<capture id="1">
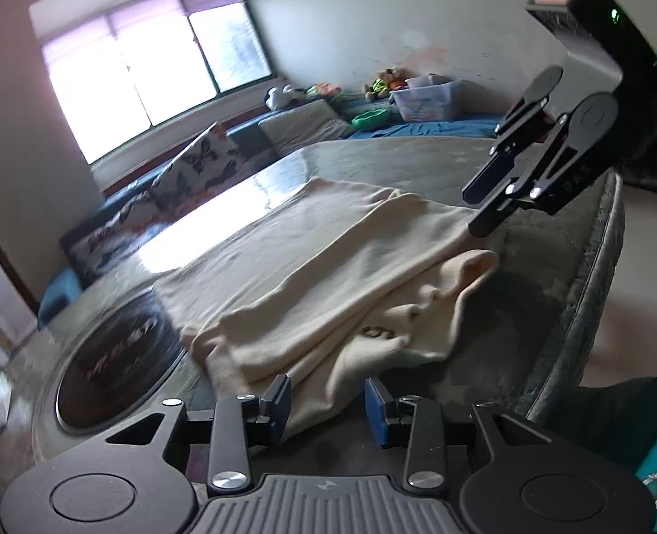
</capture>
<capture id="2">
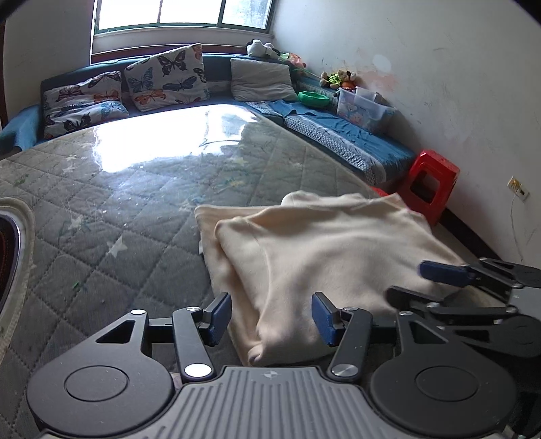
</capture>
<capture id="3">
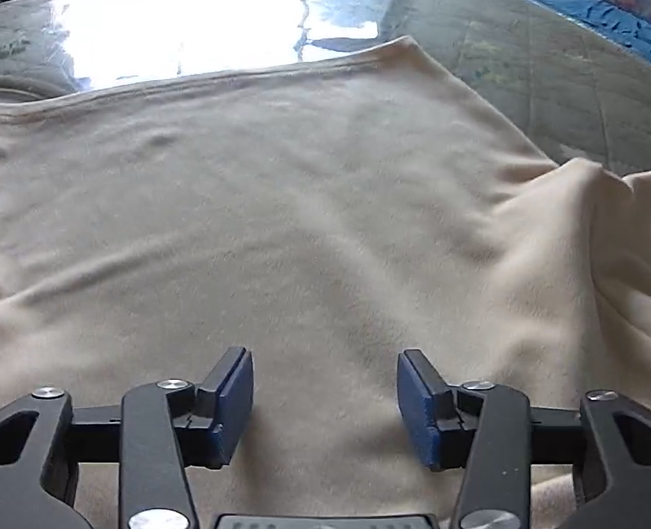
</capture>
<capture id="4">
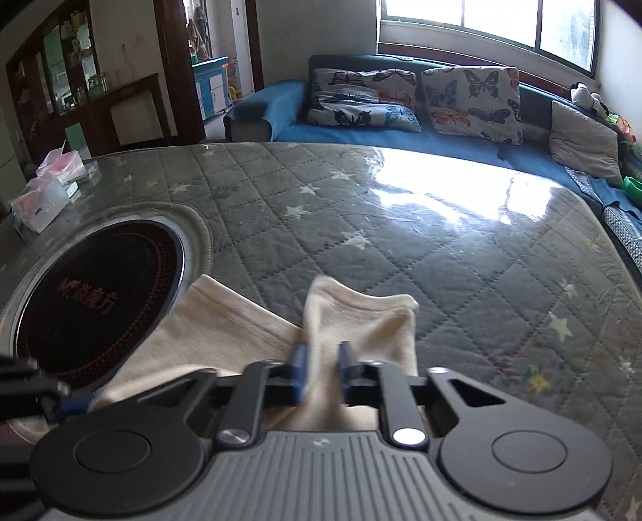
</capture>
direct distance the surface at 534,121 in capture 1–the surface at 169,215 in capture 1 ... 2.01 metres
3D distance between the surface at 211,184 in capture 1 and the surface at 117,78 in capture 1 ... 1.57 metres
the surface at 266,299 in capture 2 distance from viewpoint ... 0.16 metres
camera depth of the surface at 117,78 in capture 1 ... 2.13 metres
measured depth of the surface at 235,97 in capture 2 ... 1.80 metres
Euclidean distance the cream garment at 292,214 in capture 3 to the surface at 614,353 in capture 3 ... 0.14 metres
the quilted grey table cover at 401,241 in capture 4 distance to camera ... 0.26 metres
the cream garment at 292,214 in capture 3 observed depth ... 0.23 metres
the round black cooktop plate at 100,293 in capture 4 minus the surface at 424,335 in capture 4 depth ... 0.04 metres
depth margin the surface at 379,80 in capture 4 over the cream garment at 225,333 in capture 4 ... 1.19 metres
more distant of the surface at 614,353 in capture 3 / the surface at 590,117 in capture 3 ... the surface at 590,117 in capture 3
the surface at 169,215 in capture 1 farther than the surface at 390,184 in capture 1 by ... 1.44 metres
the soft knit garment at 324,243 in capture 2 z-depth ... 0.22 metres
